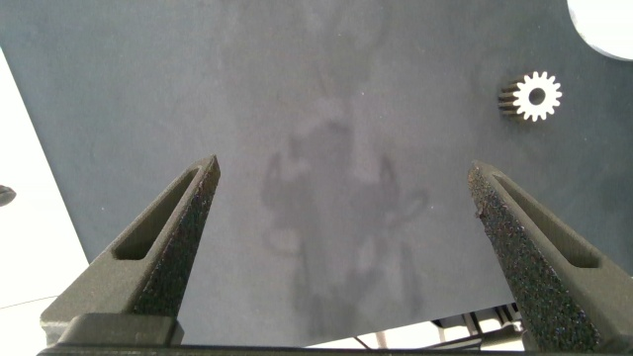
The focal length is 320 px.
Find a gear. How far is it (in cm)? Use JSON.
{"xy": [528, 98], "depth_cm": 28.7}
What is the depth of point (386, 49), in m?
0.30
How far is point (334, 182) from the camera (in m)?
0.32
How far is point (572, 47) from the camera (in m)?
0.29
